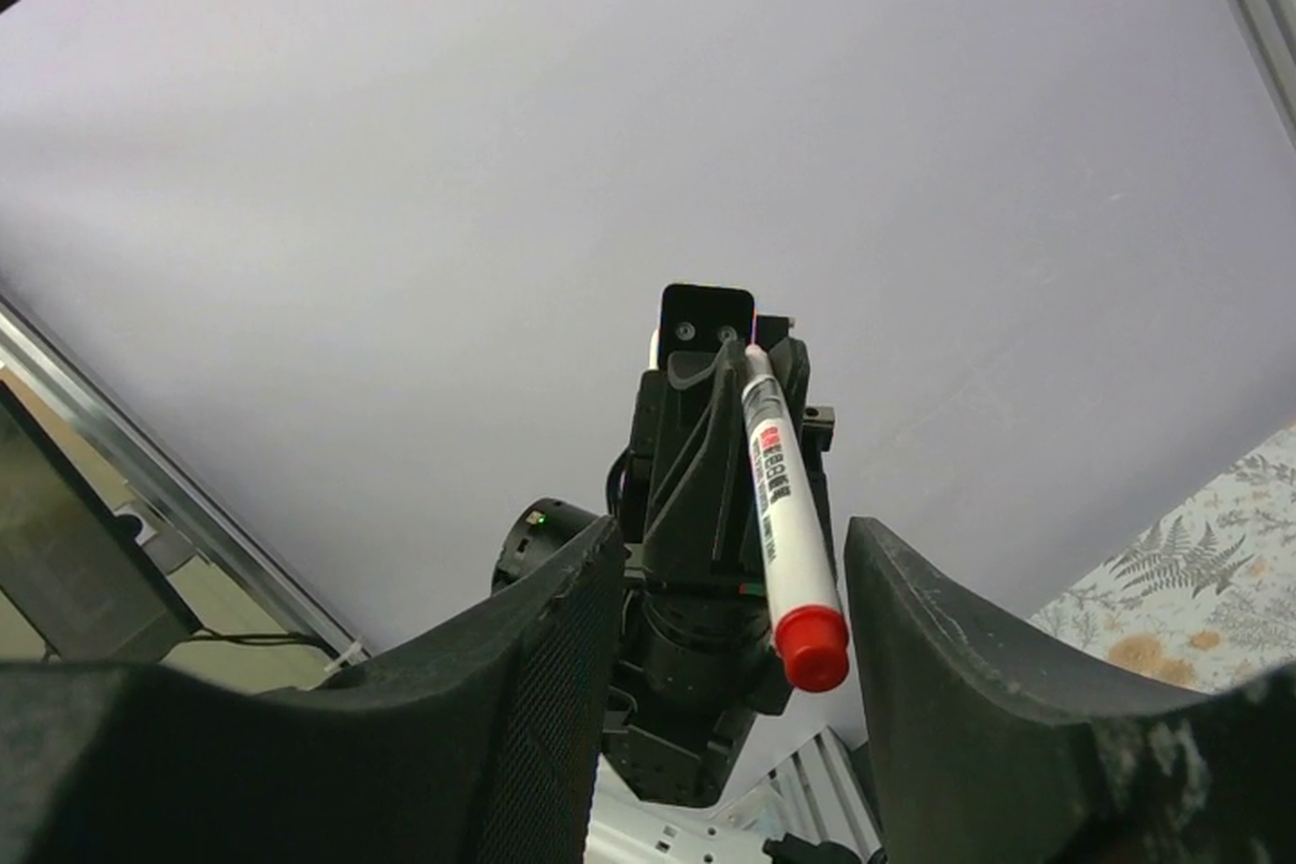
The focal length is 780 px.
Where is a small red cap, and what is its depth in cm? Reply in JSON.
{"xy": [810, 629], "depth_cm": 10.5}
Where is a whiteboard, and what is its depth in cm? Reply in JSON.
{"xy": [344, 211], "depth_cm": 64.9}
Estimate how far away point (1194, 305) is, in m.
0.762
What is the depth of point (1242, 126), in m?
0.729
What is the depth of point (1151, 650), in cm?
62.9
